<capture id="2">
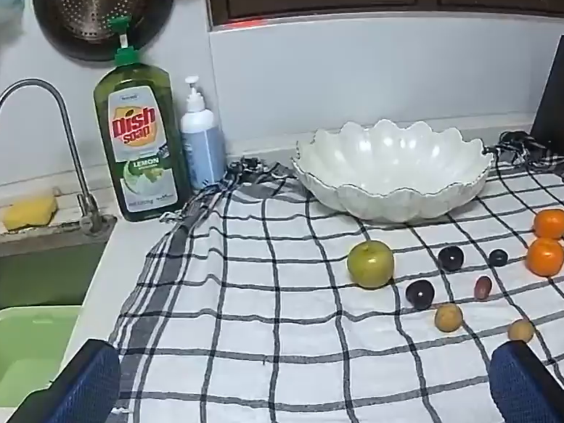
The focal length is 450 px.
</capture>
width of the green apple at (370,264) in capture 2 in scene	5 centimetres
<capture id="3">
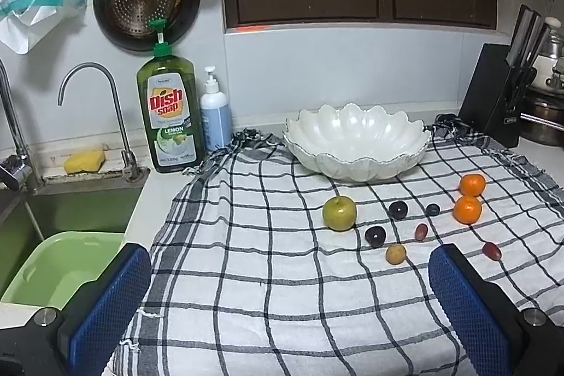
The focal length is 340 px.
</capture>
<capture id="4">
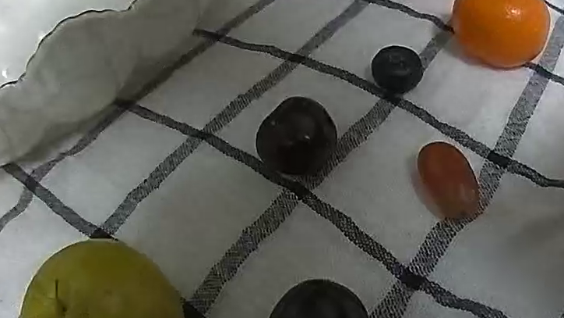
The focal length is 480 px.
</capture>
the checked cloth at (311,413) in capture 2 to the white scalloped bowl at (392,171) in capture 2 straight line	46 centimetres
